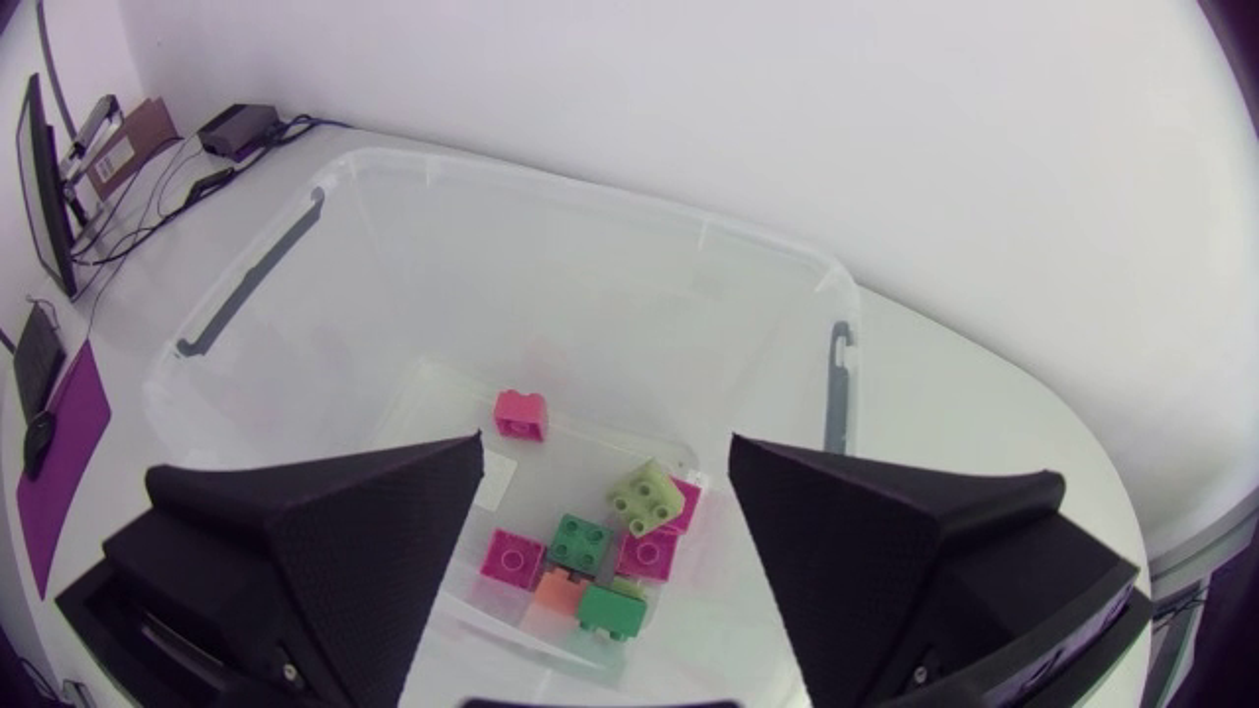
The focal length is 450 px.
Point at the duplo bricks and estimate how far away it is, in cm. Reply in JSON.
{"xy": [593, 561], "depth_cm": 23.3}
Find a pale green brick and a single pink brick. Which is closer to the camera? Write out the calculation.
Pale green brick: at (650, 498), depth ≈ 25.2 cm
Single pink brick: at (522, 412), depth ≈ 28.3 cm
Comparison: 25.2 < 28.3
Closer to the camera: pale green brick
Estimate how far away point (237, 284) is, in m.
0.167
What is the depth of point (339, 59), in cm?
49.7
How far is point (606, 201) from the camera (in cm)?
19.5
